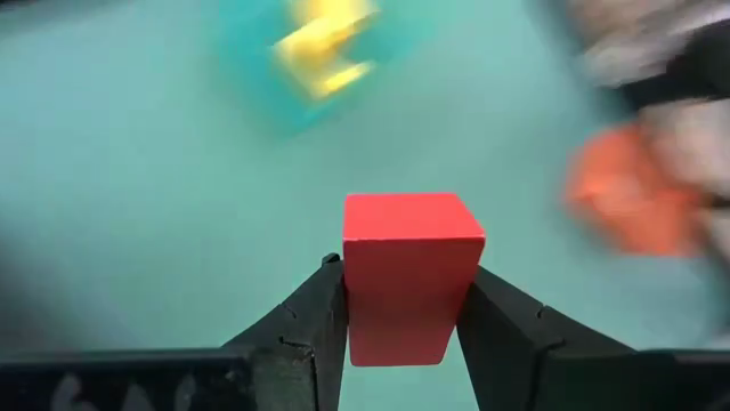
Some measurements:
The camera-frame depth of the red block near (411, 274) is 8.8 cm.
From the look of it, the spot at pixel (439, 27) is 45.4 cm from the camera.
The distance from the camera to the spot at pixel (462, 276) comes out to 8.8 cm.
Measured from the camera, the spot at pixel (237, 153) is 31.4 cm away.
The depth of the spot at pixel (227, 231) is 29.6 cm.
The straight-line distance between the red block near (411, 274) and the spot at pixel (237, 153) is 26.4 cm.
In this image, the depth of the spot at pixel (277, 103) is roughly 33.9 cm.
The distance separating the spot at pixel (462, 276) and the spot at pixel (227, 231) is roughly 24.8 cm.
